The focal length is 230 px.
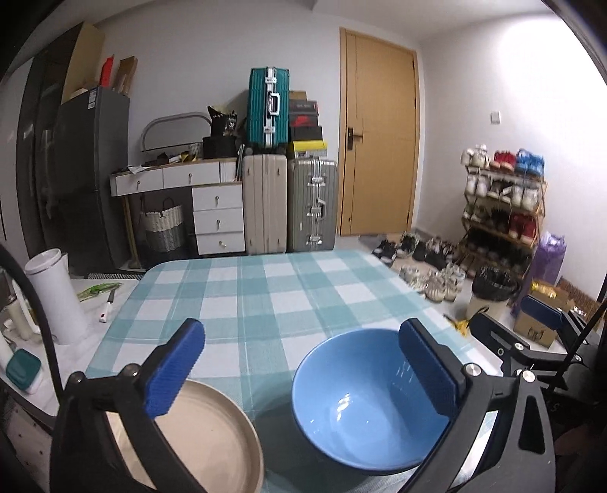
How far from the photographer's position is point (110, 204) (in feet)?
4.206

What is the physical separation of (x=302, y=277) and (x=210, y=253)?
3.915 ft

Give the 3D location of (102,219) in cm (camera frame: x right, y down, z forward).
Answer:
(-144.1, -23.8, 121.8)

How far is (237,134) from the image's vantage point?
1.474m

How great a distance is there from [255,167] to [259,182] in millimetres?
106

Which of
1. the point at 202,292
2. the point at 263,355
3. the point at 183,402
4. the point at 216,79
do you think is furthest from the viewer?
the point at 216,79

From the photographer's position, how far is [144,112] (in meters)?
1.397

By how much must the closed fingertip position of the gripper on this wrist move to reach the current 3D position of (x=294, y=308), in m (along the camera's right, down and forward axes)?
(-0.013, 0.079, 0.330)

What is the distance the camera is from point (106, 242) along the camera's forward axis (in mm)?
1278

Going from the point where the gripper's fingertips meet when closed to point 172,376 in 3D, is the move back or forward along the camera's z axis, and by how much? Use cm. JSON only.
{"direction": "back", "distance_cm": 5.9}

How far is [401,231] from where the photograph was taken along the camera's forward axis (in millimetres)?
2470

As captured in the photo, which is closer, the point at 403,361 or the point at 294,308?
the point at 403,361

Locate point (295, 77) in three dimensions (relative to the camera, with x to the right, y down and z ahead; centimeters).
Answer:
(-5.6, -153.1, 162.1)

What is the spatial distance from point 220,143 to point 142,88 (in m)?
1.133

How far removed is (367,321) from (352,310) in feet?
0.142

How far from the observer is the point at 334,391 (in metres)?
0.234

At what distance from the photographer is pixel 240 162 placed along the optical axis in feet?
4.687

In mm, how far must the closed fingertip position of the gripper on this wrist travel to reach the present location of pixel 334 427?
178

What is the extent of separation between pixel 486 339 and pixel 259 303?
0.421m

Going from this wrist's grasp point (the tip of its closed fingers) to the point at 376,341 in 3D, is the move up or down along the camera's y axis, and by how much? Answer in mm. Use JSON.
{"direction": "down", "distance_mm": 72}

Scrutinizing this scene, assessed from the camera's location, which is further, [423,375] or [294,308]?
[294,308]

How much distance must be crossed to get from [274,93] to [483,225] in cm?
171.7

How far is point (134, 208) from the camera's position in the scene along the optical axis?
1.511 m

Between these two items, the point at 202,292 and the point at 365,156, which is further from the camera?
the point at 365,156

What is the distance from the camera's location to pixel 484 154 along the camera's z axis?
1183mm

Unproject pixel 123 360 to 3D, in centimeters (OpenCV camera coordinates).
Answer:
(-30.1, 18.2, 27.7)

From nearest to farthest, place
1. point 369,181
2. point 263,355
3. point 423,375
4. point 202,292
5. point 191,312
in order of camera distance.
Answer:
point 423,375 < point 263,355 < point 191,312 < point 202,292 < point 369,181
